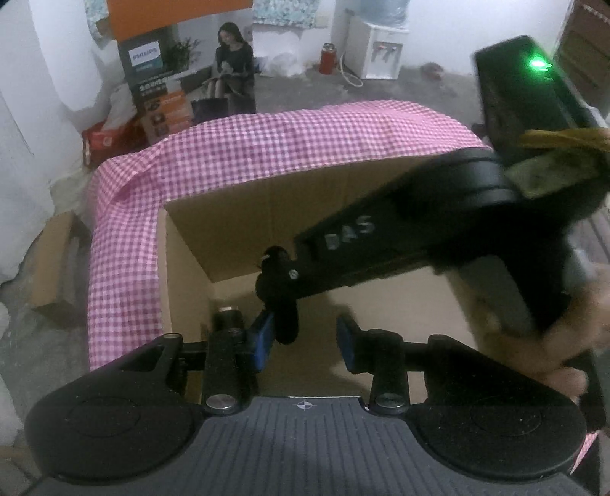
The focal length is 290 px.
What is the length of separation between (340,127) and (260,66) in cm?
130.1

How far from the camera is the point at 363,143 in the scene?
344 millimetres

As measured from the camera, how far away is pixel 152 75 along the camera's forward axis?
67.7 cm

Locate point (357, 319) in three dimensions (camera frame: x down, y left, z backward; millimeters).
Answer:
(58, -44, -237)

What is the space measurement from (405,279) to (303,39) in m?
1.566

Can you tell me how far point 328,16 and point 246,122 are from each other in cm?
141.8

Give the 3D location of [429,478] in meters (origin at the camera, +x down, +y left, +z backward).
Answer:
(0.041, -0.022, -0.036)

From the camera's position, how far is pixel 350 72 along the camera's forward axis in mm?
1387

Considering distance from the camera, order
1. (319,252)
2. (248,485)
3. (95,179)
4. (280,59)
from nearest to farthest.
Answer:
(248,485) < (319,252) < (95,179) < (280,59)

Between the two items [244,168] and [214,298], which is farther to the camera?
[244,168]

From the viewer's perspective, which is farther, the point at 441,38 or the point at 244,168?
the point at 441,38

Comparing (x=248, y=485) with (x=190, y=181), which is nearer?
(x=248, y=485)

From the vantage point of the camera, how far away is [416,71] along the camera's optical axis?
1.539 meters

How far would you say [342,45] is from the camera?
1.329m

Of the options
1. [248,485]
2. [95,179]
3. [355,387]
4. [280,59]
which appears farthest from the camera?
[280,59]

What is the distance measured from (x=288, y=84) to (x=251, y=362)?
1.475m

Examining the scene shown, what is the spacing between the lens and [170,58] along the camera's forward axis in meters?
0.661

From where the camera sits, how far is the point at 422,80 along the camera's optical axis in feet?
4.850

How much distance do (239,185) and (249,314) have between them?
0.113m

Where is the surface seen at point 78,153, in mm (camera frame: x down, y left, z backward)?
(-411, 958, -876)

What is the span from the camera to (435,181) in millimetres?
74

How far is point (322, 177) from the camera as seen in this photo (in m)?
0.187

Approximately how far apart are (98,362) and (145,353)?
0.185 m
